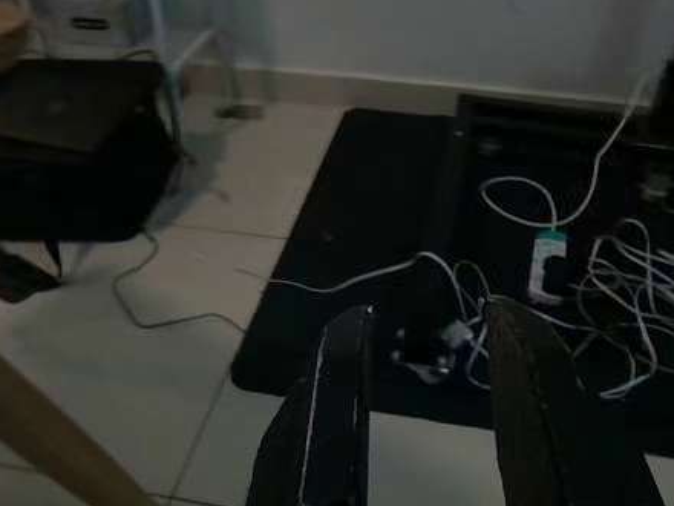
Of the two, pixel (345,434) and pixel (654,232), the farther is pixel (654,232).
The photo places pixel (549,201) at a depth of 119.7 cm.
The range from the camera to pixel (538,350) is 8.8 cm.
